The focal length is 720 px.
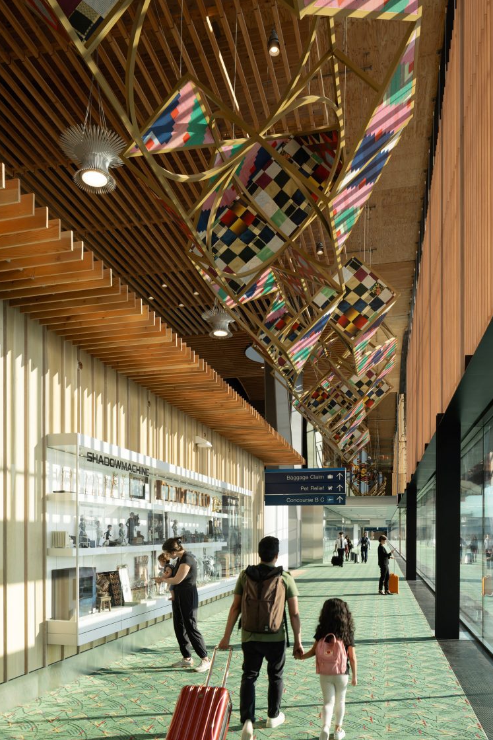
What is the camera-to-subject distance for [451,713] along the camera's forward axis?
5.99 m

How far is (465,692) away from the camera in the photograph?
6756mm

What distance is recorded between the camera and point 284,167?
4670 millimetres

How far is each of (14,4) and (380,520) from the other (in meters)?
68.8

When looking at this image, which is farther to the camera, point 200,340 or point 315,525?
point 315,525

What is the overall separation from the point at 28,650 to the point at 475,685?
427cm

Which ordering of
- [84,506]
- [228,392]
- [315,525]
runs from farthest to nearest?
[315,525] → [228,392] → [84,506]

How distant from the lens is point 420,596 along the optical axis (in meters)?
16.3

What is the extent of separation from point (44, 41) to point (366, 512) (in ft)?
189

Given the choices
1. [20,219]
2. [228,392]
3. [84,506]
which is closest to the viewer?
[20,219]

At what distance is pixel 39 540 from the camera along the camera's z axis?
276 inches

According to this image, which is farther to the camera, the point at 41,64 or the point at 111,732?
the point at 41,64

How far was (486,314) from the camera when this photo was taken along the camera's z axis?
5656 mm

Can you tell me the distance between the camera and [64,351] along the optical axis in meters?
7.97

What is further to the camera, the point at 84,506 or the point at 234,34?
the point at 84,506

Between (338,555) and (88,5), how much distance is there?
28.7 metres

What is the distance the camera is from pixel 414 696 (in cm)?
662

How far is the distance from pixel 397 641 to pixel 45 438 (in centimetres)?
568

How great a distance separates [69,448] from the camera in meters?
7.56

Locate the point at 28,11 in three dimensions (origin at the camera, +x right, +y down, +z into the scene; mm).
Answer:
(-1796, -2943, 5890)

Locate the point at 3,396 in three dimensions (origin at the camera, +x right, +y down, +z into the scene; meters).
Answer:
(-2.22, 0.24, 6.61)

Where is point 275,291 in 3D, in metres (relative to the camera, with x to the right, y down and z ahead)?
(0.36, -0.97, 8.89)

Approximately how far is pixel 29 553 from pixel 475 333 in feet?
15.0
